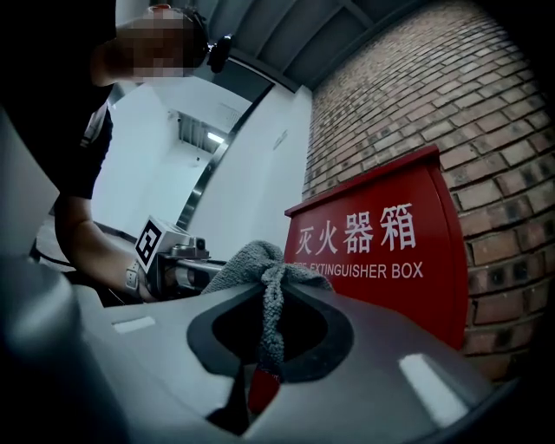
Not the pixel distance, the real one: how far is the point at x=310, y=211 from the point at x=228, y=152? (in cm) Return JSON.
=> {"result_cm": 72.2}
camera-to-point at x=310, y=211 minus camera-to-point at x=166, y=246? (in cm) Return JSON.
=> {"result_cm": 16.4}
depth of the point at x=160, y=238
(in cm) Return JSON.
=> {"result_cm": 13.4}
